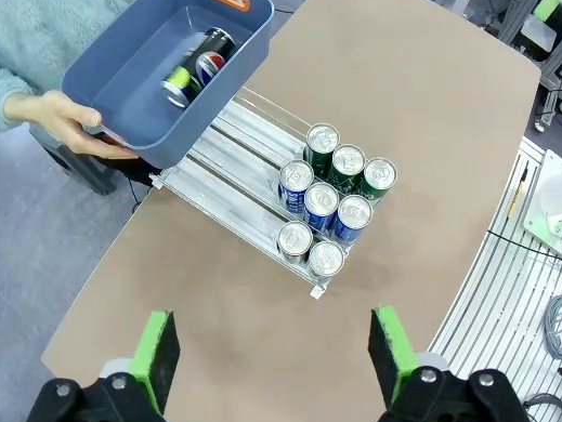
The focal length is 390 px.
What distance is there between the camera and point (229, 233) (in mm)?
702

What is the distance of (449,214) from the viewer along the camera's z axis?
0.705 meters

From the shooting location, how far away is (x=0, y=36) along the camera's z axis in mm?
435

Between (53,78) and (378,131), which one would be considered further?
(378,131)

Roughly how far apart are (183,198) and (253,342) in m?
0.295

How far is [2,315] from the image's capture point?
149.4 cm

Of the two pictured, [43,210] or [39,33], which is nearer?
[39,33]

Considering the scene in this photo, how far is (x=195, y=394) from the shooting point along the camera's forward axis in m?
0.631

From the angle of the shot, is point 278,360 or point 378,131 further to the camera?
point 378,131

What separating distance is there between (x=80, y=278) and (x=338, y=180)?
1404 mm

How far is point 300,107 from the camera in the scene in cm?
76.4

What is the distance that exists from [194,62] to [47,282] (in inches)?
59.68

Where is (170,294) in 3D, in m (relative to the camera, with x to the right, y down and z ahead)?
(-0.199, 0.153, 0.677)

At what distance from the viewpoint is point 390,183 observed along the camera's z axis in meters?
0.573

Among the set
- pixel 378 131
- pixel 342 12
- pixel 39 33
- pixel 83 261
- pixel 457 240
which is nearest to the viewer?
pixel 39 33

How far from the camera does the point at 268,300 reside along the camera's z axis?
67.3cm

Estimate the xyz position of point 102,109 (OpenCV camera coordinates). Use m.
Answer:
(-0.270, -0.152, 0.534)

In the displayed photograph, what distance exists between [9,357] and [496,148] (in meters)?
2.057

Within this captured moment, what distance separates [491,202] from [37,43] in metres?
0.867

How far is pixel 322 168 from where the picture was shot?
0.631 m

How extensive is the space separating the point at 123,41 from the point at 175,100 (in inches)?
5.13

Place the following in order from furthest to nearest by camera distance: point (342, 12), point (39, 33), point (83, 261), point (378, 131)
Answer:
point (83, 261)
point (342, 12)
point (378, 131)
point (39, 33)

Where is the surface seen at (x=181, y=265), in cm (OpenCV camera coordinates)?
(-18.1, 10.0, 69.0)
